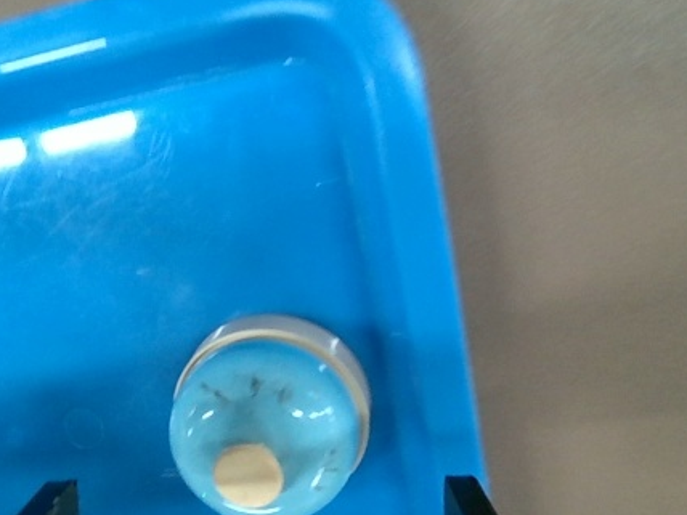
Move the jaws to point at the translucent blue dome-shaped bell at (272, 397): how far each way in inches? Roughly is fine. Say it as you would aloud. right zero inches, up one inch
distance camera the translucent blue dome-shaped bell at (272, 397)
Report lengths in inches. Roughly is fine. Say it as you would aloud. seven inches
